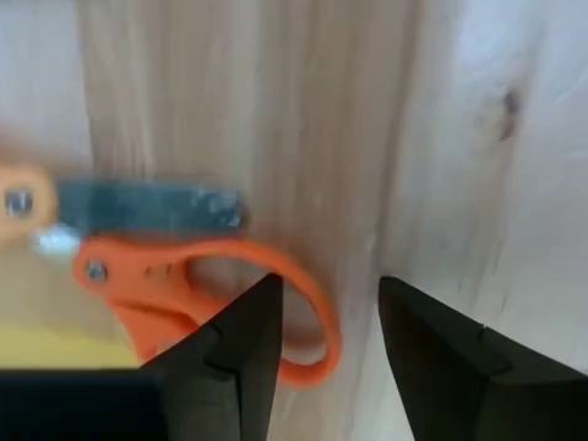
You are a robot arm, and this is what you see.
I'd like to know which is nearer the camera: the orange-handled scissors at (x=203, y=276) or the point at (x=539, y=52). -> point at (x=539, y=52)
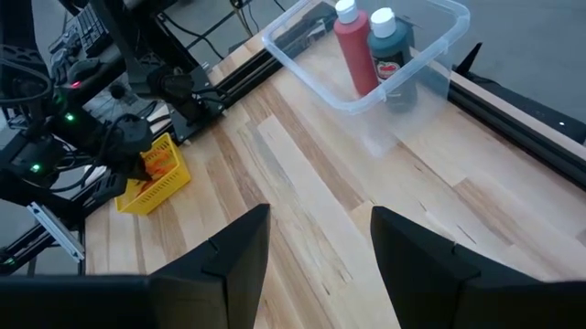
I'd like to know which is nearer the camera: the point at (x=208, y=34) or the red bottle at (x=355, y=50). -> red bottle at (x=355, y=50)
